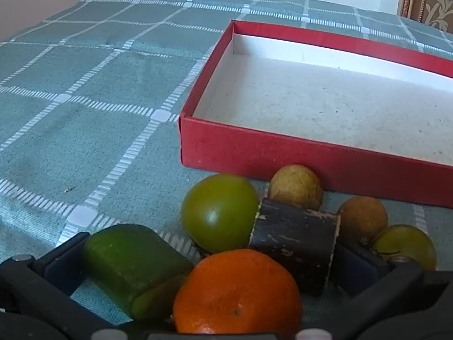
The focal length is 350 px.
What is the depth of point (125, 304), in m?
0.11
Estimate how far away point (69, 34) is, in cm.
40.2
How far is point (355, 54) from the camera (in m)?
0.32
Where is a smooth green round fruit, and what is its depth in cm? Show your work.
Location: (220, 208)
Edge pixels: (207, 251), (228, 174)
Apparent size = √((228 − 207)² + (251 − 174)²) = 80 px
Physical size ≈ 3.4 cm
Depth = focal length × physical size / apparent size = 350 × 3.4 / 80 = 14.9 cm
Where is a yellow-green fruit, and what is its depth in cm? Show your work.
Location: (295, 185)
Edge pixels: (271, 179), (322, 191)
Apparent size = √((322 − 271)² + (191 − 179)²) = 52 px
Physical size ≈ 2.6 cm
Depth = focal length × physical size / apparent size = 350 × 2.6 / 52 = 17.5 cm
